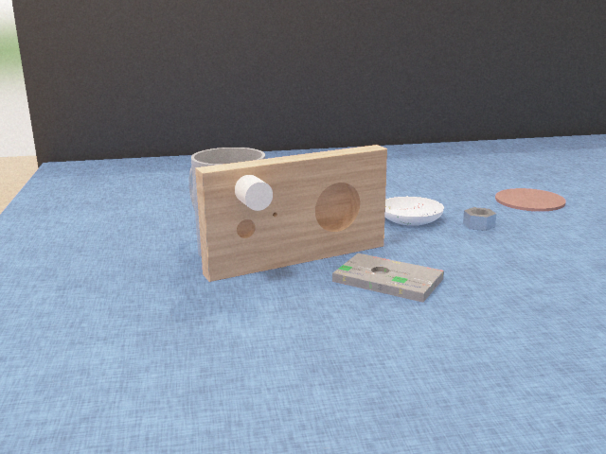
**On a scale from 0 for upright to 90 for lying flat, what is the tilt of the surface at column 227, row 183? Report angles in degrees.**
0

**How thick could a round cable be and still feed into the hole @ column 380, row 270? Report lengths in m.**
0.018

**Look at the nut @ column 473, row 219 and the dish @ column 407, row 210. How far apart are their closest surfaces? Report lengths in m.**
0.024

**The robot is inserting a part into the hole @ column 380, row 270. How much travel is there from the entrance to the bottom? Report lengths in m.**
0.005

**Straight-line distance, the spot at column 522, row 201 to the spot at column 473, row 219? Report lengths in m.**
0.124

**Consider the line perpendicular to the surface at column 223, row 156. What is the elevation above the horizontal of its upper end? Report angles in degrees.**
0

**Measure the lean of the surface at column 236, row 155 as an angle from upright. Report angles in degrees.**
0

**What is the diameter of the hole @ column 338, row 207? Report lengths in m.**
0.053

